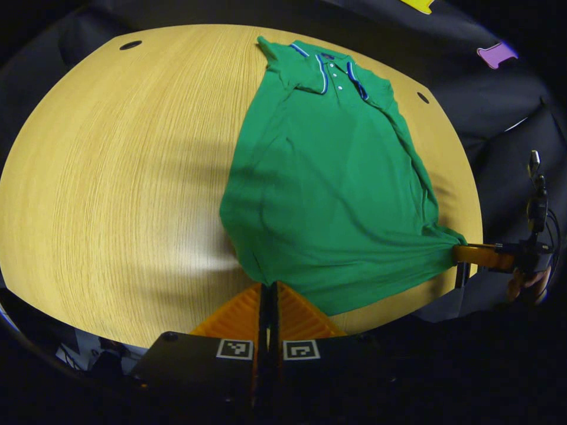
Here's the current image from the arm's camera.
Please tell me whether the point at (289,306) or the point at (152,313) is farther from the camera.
point at (152,313)
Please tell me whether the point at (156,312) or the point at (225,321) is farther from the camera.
point at (156,312)
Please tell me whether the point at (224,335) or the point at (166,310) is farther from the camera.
point at (166,310)
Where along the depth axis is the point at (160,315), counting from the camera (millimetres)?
170
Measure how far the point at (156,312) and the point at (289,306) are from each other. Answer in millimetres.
193
